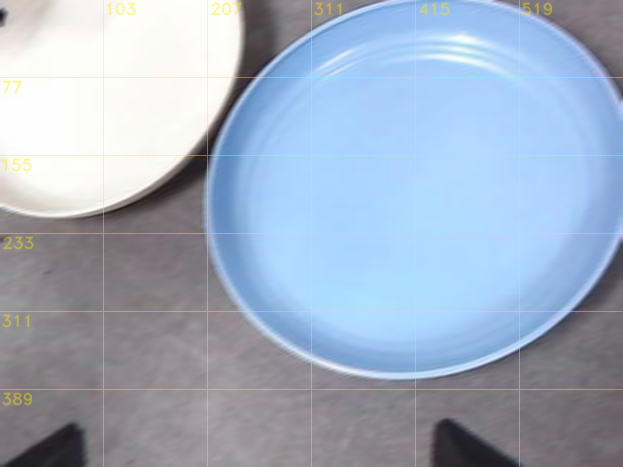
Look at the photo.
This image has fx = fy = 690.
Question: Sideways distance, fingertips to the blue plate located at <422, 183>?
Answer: right 82 mm

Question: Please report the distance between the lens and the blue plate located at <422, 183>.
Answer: 344 mm

